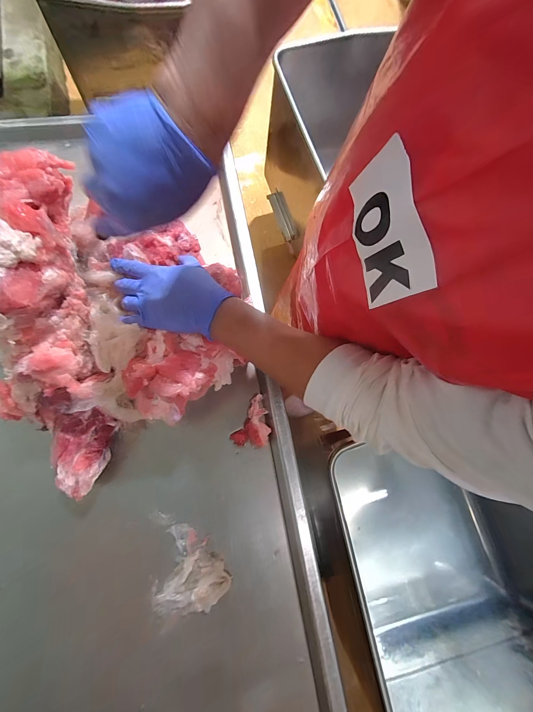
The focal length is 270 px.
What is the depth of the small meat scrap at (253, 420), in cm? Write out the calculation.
Edge pixels: (262, 395), (234, 444)
Physical size ~ 10.4 cm
Size in pixels = sqrt((262 - 234)**2 + (444 - 395)**2) = 56 px
Depth = focal length * physical size / size in pixels = 270 * 10.4 / 56 = 50.1 cm
